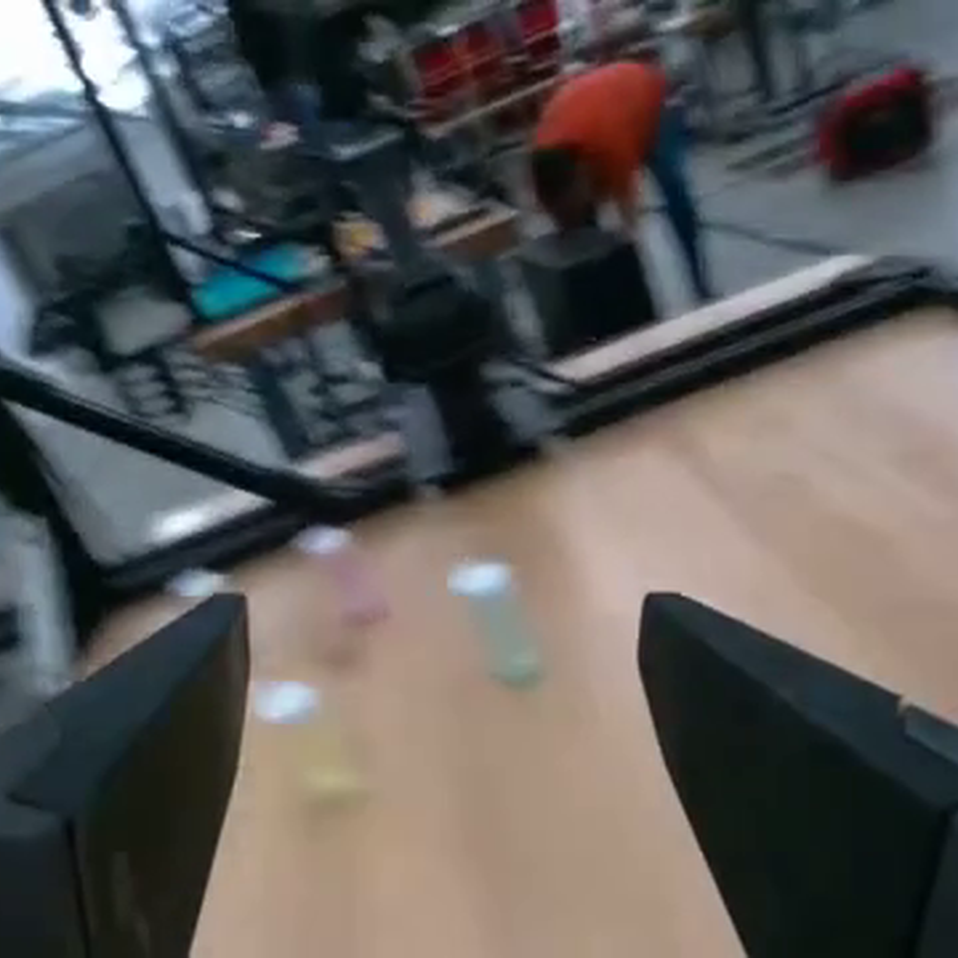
How far am I from the white cap seen at (480, 581), measured at the fingertips? [inches] No need to be exact. Just the number. 13
